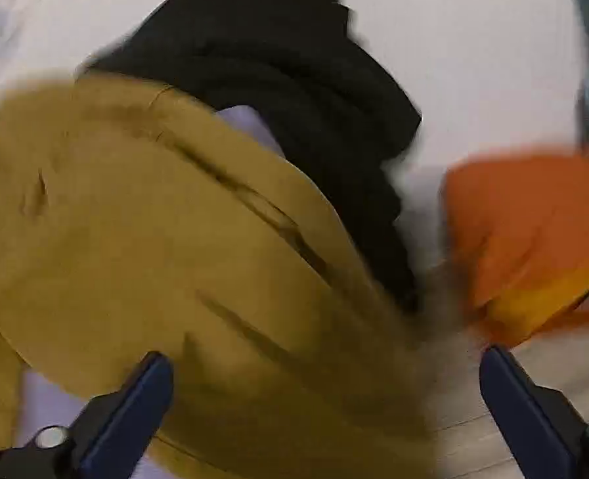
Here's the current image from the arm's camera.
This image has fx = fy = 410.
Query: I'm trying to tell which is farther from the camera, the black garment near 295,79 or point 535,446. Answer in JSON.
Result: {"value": "black garment near 295,79"}
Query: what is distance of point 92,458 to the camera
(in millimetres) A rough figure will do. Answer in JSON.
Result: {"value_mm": 65}
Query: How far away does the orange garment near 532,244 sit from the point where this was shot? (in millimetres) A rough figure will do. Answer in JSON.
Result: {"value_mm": 508}
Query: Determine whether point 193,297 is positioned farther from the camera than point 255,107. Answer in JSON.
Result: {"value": false}
